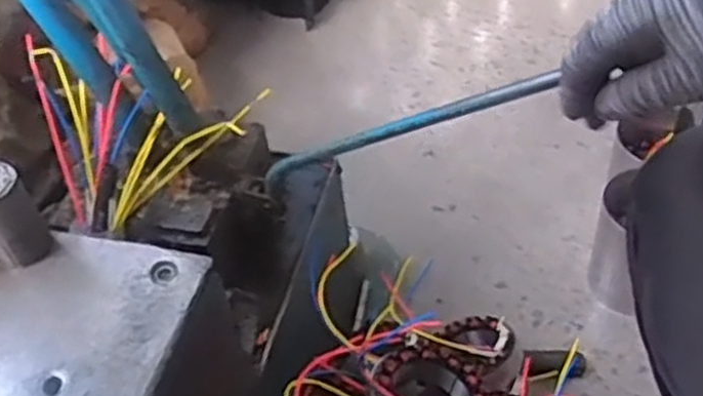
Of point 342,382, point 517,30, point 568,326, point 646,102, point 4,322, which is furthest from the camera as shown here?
point 517,30

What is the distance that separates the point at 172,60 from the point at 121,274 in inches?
27.13

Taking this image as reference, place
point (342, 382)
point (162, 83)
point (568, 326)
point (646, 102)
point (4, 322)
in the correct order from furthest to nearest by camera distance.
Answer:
point (568, 326) → point (342, 382) → point (162, 83) → point (4, 322) → point (646, 102)

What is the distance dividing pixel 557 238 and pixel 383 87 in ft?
1.450

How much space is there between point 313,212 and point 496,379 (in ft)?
0.926

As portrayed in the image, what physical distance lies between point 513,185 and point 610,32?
2.553 ft

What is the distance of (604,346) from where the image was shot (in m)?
1.005

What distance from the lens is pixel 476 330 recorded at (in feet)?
3.128

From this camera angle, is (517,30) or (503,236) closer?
(503,236)

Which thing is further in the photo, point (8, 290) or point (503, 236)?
point (503, 236)

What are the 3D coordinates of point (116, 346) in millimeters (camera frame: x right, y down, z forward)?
(-153, 97, 552)

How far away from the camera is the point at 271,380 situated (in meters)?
0.790

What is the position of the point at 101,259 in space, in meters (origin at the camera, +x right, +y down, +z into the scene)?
(-0.179, 0.044, 0.604)

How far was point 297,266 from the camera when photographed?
0.824 m

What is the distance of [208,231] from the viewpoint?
73.3cm

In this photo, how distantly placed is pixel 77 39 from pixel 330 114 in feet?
2.332

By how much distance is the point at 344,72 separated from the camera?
4.739ft

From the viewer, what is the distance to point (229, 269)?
0.782m

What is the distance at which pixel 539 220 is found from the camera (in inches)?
45.33

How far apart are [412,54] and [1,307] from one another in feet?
3.290

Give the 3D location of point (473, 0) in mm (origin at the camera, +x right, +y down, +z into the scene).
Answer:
(242, -387, 1547)

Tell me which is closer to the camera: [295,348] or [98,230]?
[98,230]

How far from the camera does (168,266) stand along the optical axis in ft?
1.949
